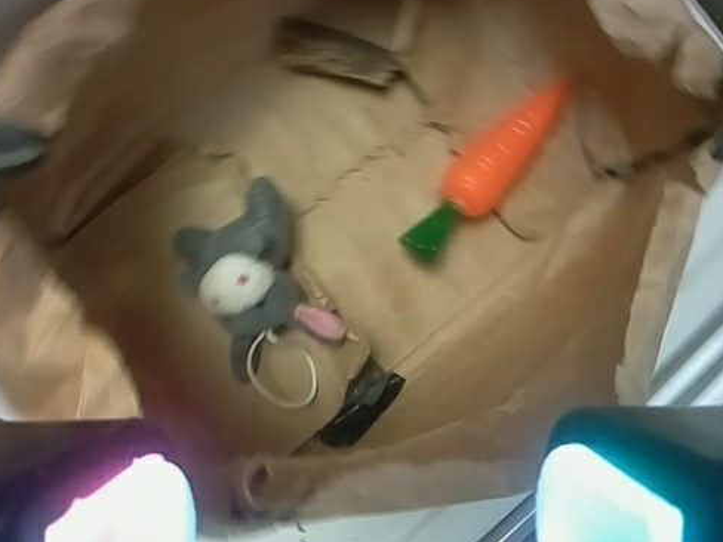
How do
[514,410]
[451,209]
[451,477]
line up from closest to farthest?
[451,477] < [514,410] < [451,209]

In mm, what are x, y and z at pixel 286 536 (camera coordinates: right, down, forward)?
(-38, 135, 241)

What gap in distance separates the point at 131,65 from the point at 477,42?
17.3 centimetres

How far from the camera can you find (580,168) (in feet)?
0.853

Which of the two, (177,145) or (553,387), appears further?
(177,145)

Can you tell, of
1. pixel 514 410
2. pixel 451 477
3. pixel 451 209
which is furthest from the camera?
pixel 451 209

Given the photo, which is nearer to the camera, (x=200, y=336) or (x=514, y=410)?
(x=514, y=410)

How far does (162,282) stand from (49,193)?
0.212ft

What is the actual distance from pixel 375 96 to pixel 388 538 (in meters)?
0.229

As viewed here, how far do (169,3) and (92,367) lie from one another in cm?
14.7

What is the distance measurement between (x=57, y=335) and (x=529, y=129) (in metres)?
0.221

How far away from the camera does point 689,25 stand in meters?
0.160

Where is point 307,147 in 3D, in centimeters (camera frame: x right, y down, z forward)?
(-2.8, -6.4, 25.4)

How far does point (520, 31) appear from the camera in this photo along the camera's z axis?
25.4cm

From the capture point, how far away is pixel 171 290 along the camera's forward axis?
0.241 metres

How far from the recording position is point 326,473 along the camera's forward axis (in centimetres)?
12.4

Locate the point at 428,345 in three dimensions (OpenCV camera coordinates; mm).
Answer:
(34, 38, 250)

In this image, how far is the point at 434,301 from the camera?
25.3 cm

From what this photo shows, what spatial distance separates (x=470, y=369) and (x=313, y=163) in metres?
0.132

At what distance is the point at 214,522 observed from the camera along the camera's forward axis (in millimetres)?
125

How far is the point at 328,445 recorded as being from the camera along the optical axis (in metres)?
0.239

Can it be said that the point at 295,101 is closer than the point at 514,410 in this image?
No

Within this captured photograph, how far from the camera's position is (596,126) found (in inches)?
9.83
